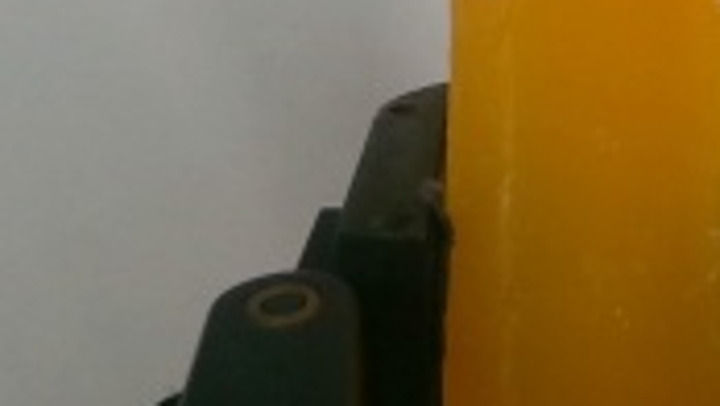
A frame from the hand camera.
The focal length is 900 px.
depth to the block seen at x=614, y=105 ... 7.8 centimetres
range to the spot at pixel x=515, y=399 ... 7.9 centimetres
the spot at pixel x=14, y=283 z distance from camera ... 23.1 centimetres
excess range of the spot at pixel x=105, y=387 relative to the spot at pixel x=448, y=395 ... 14.3 centimetres
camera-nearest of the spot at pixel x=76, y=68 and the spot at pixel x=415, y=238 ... the spot at pixel x=415, y=238
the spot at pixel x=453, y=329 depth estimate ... 8.2 centimetres
